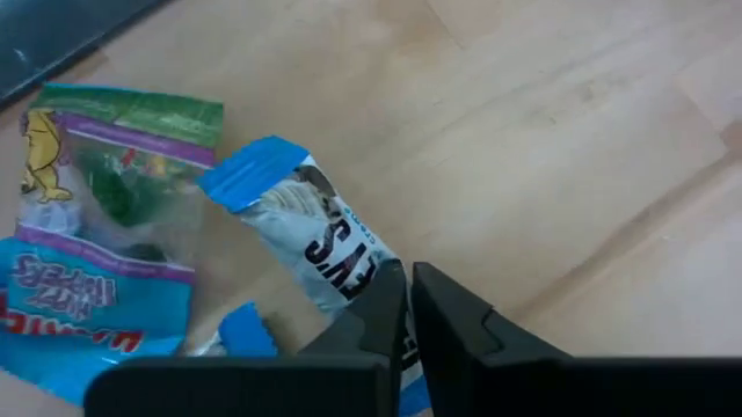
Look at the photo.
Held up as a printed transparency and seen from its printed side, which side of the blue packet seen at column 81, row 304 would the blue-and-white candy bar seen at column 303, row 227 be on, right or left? Right
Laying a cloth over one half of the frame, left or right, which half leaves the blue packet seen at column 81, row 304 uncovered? Right
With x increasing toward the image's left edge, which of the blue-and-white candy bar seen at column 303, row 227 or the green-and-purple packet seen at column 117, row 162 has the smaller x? The blue-and-white candy bar
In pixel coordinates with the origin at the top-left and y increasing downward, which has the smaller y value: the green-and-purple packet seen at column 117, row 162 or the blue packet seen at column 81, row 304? The green-and-purple packet
